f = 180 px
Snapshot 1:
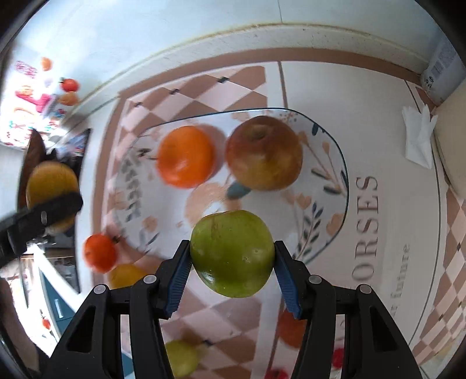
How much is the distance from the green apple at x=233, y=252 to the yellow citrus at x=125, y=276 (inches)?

6.1 inches

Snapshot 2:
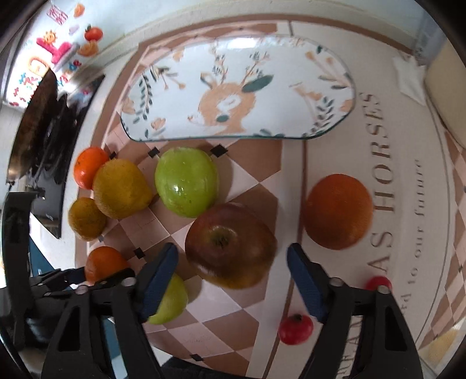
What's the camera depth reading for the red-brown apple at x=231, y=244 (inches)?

4.0 inches

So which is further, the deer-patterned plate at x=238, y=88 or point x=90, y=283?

The deer-patterned plate at x=238, y=88

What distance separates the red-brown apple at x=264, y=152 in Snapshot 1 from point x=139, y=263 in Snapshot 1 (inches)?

8.6 inches

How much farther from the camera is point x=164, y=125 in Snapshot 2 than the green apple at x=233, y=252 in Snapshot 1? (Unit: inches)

3.5 inches

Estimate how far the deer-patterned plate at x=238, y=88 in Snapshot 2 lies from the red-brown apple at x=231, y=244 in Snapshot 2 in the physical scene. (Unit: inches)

6.5 inches

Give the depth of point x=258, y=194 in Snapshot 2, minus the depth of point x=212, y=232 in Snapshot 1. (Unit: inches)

2.3 inches

